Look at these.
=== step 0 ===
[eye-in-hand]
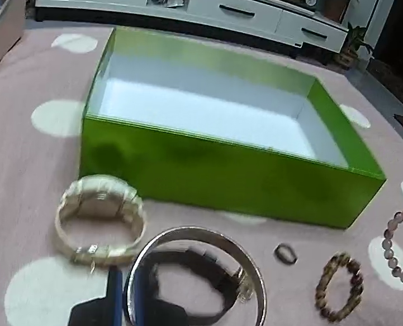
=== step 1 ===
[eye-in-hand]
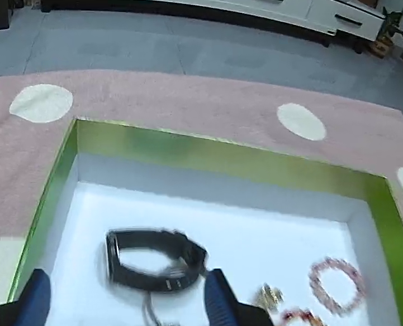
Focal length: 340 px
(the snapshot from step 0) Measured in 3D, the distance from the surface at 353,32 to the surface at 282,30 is 0.828 m.
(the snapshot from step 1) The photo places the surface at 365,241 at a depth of 0.299 m.
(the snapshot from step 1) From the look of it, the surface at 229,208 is 0.307 m from the camera.
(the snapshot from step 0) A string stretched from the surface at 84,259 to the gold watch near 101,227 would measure 0.037 m.
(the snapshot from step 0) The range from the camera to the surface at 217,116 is 0.424 m.
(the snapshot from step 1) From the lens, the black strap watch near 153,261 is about 0.252 m away.
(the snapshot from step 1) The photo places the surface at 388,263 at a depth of 0.259 m.
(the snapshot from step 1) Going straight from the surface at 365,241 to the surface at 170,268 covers 0.189 m.
